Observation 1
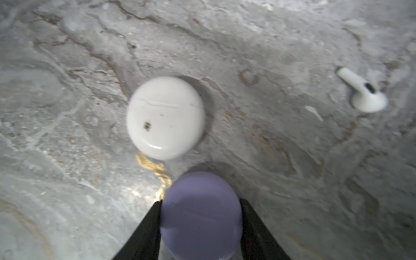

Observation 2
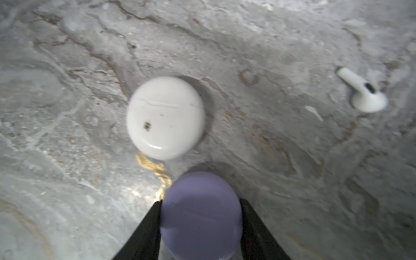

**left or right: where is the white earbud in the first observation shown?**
Right.

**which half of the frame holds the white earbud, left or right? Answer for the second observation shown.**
Right.

